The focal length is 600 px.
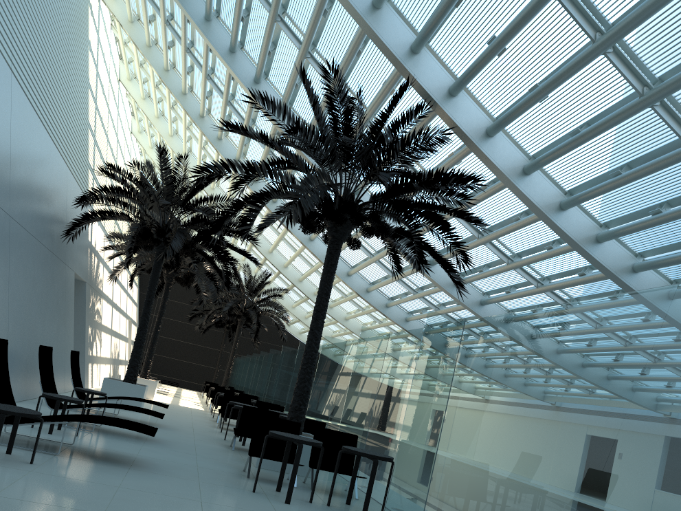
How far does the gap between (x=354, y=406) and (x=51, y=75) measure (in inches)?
412

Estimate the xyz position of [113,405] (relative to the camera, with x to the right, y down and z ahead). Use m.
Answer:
(-3.74, 2.44, 9.58)

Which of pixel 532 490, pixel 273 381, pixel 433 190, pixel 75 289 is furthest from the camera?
pixel 273 381

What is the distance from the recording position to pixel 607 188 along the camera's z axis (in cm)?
1018

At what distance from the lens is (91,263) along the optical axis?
1972cm

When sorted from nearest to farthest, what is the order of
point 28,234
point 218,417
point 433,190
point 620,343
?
1. point 620,343
2. point 433,190
3. point 28,234
4. point 218,417

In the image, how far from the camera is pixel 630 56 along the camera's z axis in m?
8.62

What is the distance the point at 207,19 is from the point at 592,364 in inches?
580

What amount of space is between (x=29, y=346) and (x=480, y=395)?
9381 mm

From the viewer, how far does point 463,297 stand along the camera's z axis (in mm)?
17228

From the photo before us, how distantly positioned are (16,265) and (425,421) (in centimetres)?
822

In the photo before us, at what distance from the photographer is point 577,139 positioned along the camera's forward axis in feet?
32.2

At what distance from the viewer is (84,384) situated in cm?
1798

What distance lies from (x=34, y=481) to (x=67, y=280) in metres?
11.5

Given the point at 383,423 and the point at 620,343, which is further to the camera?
the point at 383,423

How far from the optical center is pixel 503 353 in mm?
6269

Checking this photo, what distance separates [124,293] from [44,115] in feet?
57.6

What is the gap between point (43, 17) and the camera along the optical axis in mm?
13854

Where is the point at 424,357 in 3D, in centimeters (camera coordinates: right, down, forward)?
(102, 123, 720)

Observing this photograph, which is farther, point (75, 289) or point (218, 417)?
point (75, 289)

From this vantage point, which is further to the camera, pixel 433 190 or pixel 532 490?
pixel 433 190

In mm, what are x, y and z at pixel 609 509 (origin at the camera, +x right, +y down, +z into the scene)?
(1952, 1810, 4079)

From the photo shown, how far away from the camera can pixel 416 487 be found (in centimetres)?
688
